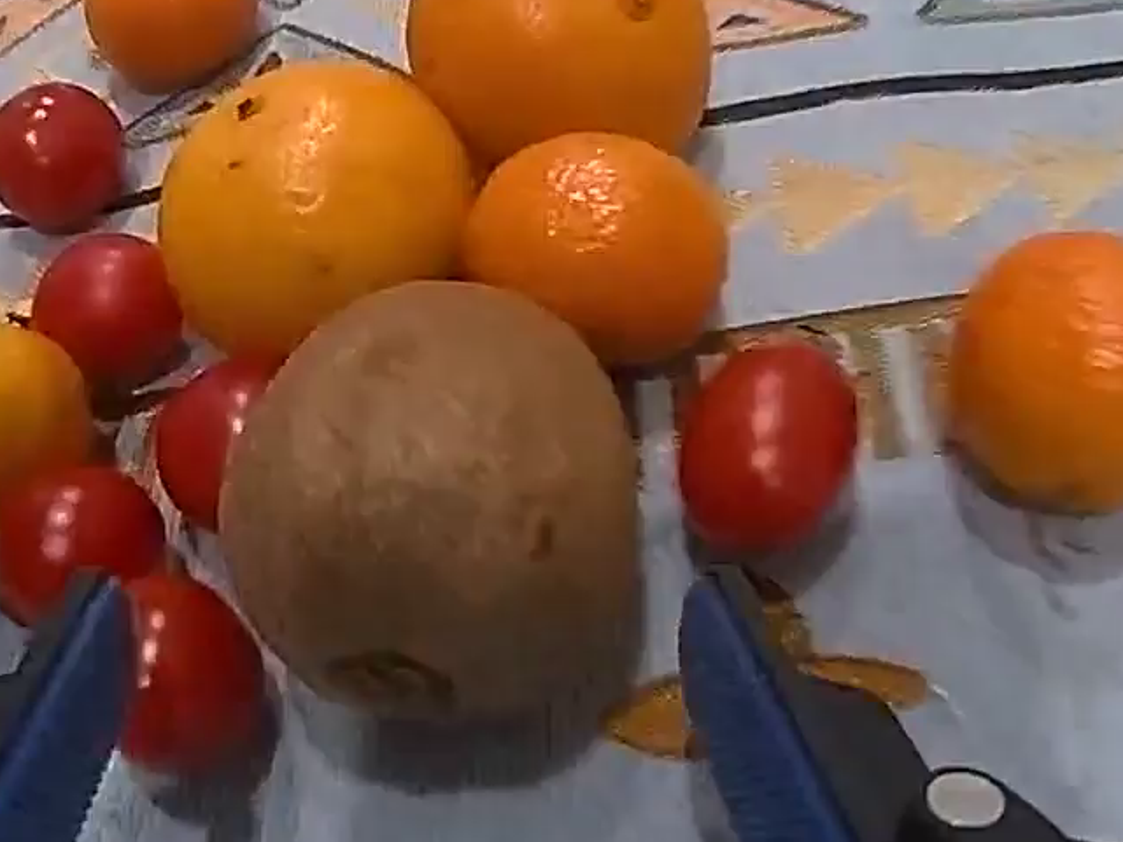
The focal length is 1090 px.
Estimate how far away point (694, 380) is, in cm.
17.6
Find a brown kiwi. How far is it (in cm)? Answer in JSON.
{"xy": [435, 548], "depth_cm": 11.4}
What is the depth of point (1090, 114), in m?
0.19
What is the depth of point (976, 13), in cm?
21.6
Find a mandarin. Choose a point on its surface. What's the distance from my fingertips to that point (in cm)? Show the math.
Where the fingertips would meet: at (410, 616), depth ≈ 12.9 cm
Mandarin: at (552, 11), depth ≈ 17.9 cm
Ahead = object depth - fingertip depth = 17.9 - 12.9 = 5.0 cm
Right of the fingertips ≈ 2.5 cm
Down from the fingertips ≈ -8.9 cm
Distance = sqrt(ahead^2 + right^2 + down^2) = sqrt(5.0^2 + 2.5^2 + (-8.9)^2) = 10.5 cm
